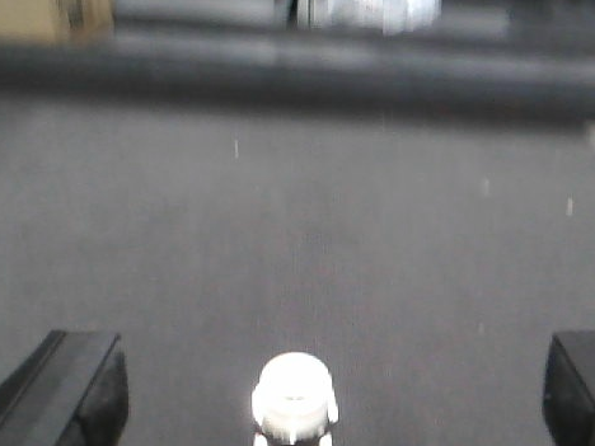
Camera distance of the valve at pixel (x=293, y=428), in centimetres? Tell me briefly. Close to 36.2 centimeters.
how far away is the surface at (x=144, y=226) from the camera in this shot
In centimetres, please. Tell me briefly. Estimated at 65.1 centimeters.
Quick one: depth of the surface at (x=24, y=85), in centimetres? Tell me briefly. Approximately 89.8 centimeters.
Are the camera and the surface at (x=31, y=342) less than 23 centimeters apart? Answer yes or no. no
The surface at (x=8, y=178) or the surface at (x=54, y=305): which one is farther away from the camera? Answer in a sentence. The surface at (x=8, y=178) is farther.
The surface at (x=54, y=305) from the valve at pixel (x=293, y=428), distance, in centimetres? Tell me briefly. Around 28.6 centimeters.
How far away from the viewer does the surface at (x=43, y=304) sit, in centimetres? Tell me briefly. 55.6 centimeters.
